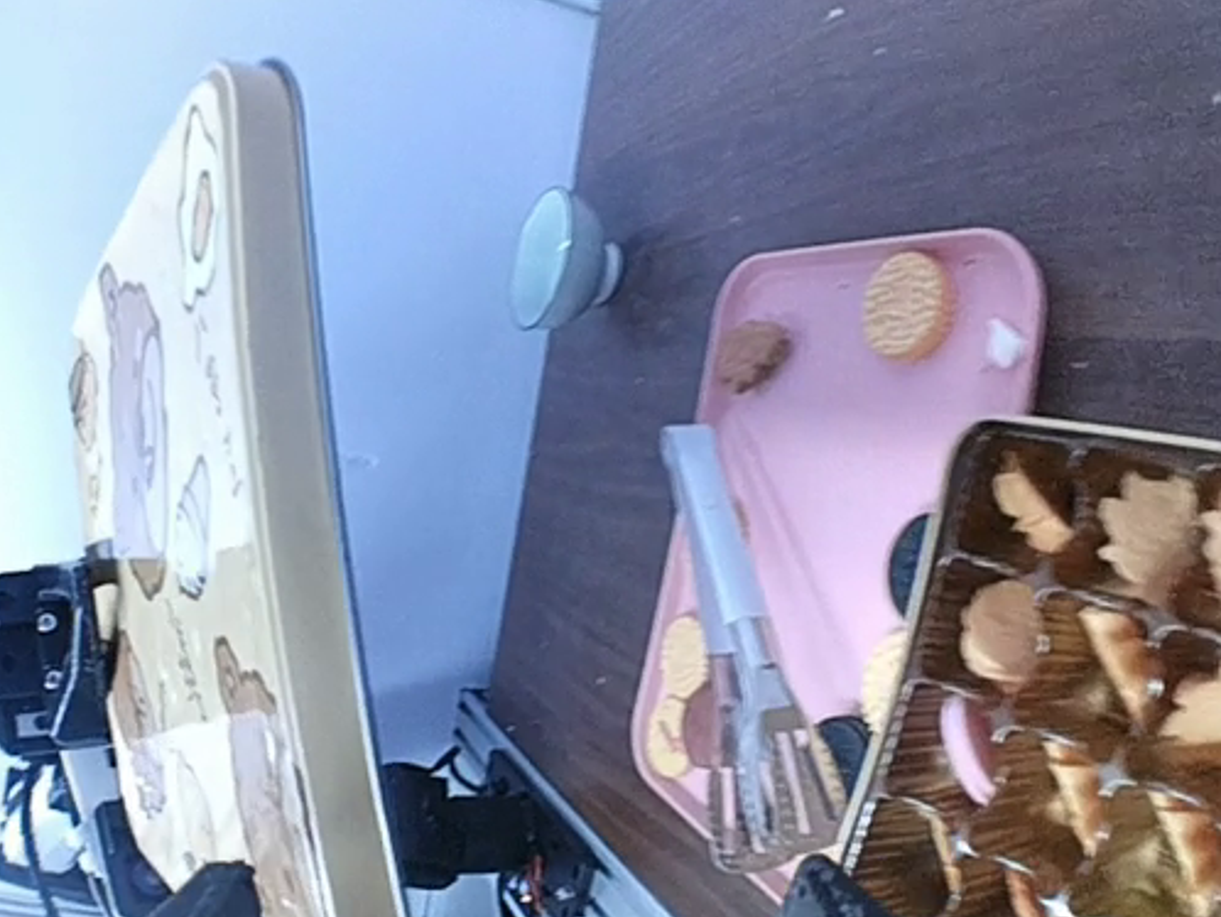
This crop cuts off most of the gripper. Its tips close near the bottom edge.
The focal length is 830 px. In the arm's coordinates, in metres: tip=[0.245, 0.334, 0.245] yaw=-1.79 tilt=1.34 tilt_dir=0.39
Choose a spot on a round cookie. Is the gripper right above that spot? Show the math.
Round cookie: pixel (908, 315)
Where the gripper would land: (1180, 796)
Error right in the image ~ -0.069 m
Error up in the image ~ 0.213 m
Image right, in the arm's axes = (cos(yaw), sin(yaw)) = (cos(-1.79), sin(-1.79)) = (-0.217, -0.976)
Image up, in the arm's axes = (-sin(yaw), cos(yaw)) = (0.976, -0.217)
Move = error right * image right + error up * image up = -0.069 * (-0.217, -0.976) + 0.213 * (0.976, -0.217) = (0.223, 0.021) m
New position = tip + move = (0.245, 0.334) + (0.223, 0.021) = (0.468, 0.355) m
Distance to move = sqrt(0.223**2 + 0.021**2) = 0.224 m
Lined up (within 0.02 m)? 0.224 >= 0.02, so no
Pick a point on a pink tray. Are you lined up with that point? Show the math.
Pink tray: pixel (837, 454)
Where the gripper would land: (1180, 796)
Error right in the image ~ -0.141 m
Error up in the image ~ 0.186 m
Image right, in the arm's axes = (cos(yaw), sin(yaw)) = (cos(-1.79), sin(-1.79)) = (-0.217, -0.976)
Image up, in the arm's axes = (-sin(yaw), cos(yaw)) = (0.976, -0.217)
Move = error right * image right + error up * image up = -0.141 * (-0.217, -0.976) + 0.186 * (0.976, -0.217) = (0.212, 0.097) m
New position = tip + move = (0.245, 0.334) + (0.212, 0.097) = (0.457, 0.431) m
Distance to move = sqrt(0.212**2 + 0.097**2) = 0.233 m
Lined up (within 0.02 m)? 0.233 >= 0.02, so no
